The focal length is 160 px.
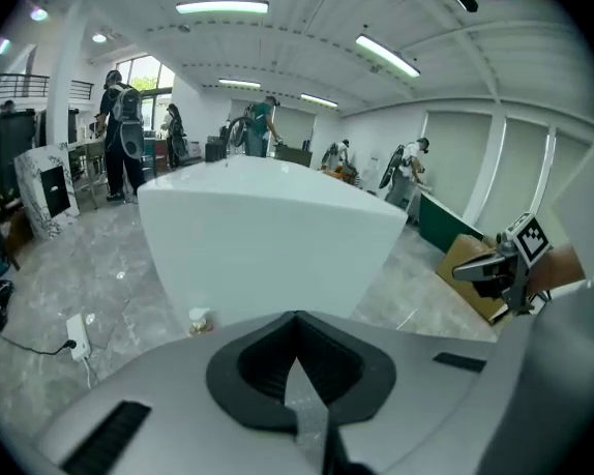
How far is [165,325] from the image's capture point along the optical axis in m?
0.469

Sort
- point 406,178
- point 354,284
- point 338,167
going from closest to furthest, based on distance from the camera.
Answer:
point 354,284, point 406,178, point 338,167

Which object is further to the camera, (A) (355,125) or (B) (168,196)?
(A) (355,125)

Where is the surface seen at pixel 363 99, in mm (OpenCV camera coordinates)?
(2114, -4273, 3702)

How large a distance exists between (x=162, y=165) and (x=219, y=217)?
13.311 feet

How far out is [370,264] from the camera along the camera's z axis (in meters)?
0.504

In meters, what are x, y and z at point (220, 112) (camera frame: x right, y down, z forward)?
(-2.568, -4.315, 4.133)

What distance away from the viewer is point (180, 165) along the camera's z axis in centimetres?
308.7

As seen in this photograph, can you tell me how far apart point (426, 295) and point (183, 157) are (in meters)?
5.079

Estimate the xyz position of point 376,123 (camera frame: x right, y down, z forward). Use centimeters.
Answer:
(238.6, -338.7, 376.9)

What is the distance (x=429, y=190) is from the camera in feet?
8.139

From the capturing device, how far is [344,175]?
4.011 metres

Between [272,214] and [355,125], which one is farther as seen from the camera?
[355,125]

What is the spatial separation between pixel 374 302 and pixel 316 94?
17.990 ft

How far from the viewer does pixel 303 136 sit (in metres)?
5.199

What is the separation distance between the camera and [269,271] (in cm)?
40.3

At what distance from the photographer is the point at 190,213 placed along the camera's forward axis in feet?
0.901

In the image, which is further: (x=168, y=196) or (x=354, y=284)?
(x=354, y=284)

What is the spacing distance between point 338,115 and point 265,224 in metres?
6.866

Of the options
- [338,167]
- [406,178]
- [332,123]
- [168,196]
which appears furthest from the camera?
[332,123]

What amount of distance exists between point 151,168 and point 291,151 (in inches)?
115.08

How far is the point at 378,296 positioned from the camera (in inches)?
36.29

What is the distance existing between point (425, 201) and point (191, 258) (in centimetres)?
300.3
